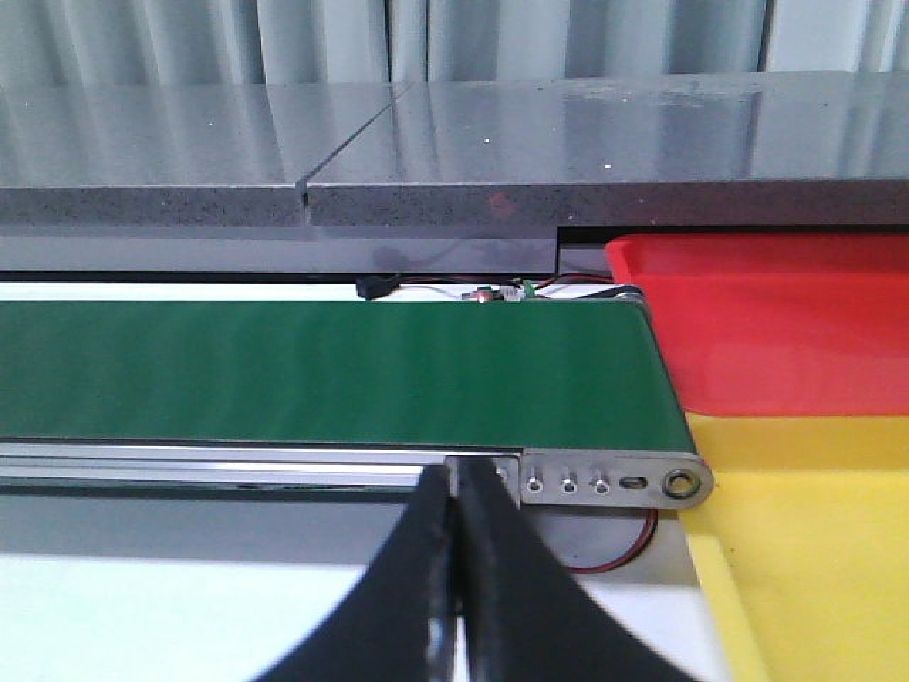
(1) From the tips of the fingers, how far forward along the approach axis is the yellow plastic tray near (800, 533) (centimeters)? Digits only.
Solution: 19.2
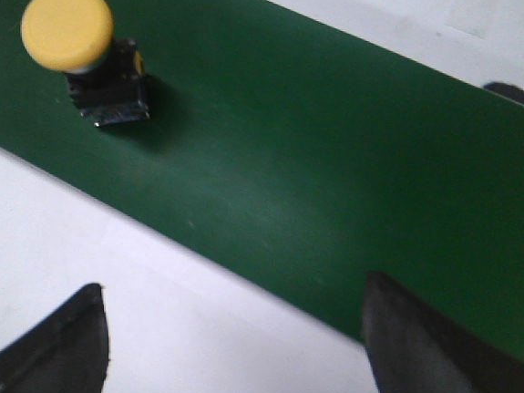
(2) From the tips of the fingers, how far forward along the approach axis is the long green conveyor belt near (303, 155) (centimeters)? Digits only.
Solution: 14.0
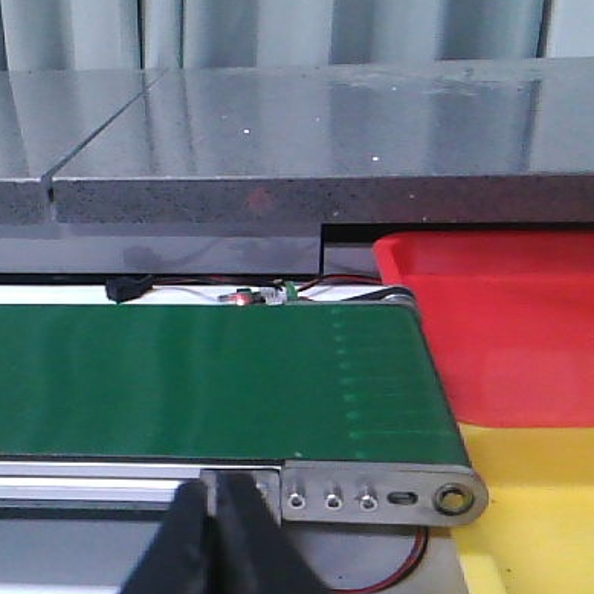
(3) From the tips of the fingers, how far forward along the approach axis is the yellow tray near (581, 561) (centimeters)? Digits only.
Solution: 18.7
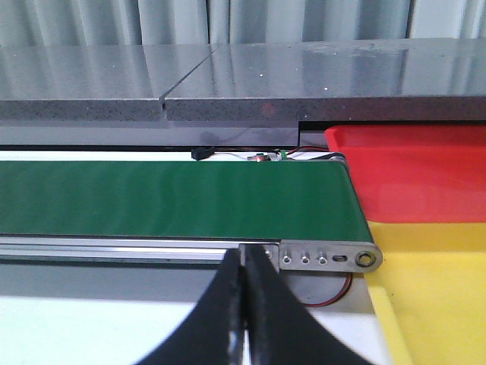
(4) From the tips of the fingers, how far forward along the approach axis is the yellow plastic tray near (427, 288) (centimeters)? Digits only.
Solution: 18.8
